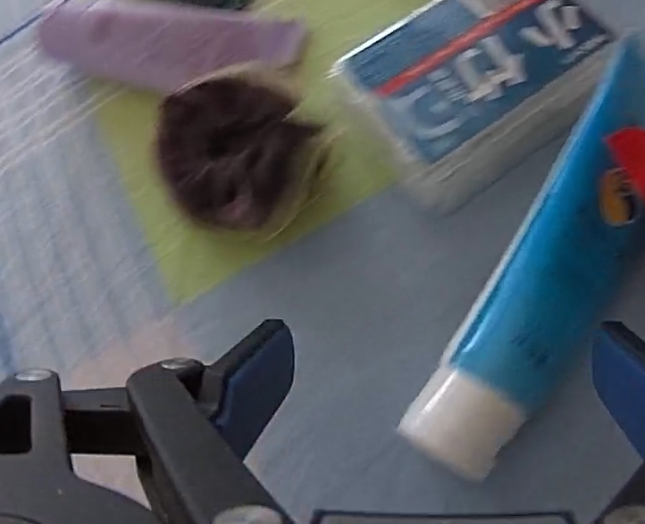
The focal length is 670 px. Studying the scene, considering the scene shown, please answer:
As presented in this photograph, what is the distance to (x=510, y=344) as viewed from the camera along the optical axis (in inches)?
6.50

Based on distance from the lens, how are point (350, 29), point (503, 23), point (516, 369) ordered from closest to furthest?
point (516, 369)
point (503, 23)
point (350, 29)

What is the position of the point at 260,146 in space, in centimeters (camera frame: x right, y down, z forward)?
(-1.9, -3.5, 20.1)

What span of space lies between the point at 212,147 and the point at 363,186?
0.05 meters

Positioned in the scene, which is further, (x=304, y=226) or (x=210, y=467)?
(x=304, y=226)

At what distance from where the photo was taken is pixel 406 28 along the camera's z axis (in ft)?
0.67

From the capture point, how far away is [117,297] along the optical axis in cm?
23.0

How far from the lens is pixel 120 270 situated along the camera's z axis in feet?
0.77

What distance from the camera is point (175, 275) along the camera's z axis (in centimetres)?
22.8

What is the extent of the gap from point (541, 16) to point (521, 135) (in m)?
0.04

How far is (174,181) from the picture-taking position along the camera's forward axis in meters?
0.21

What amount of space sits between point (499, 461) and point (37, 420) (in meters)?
0.14

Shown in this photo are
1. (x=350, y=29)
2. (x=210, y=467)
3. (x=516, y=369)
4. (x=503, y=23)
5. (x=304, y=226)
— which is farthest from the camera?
(x=350, y=29)

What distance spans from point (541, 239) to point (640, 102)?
6.0 cm

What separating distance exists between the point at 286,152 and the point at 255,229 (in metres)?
0.03

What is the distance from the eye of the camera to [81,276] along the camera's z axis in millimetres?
236

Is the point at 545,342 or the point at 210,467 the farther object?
the point at 545,342

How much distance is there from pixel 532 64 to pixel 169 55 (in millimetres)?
135

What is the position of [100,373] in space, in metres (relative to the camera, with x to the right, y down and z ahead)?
(-0.078, 0.040, 0.222)

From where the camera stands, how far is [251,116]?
0.20 metres

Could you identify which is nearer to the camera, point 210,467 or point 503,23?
point 210,467

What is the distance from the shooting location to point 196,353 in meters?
0.22

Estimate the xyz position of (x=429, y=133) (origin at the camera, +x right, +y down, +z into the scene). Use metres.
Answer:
(0.031, -0.037, 0.190)
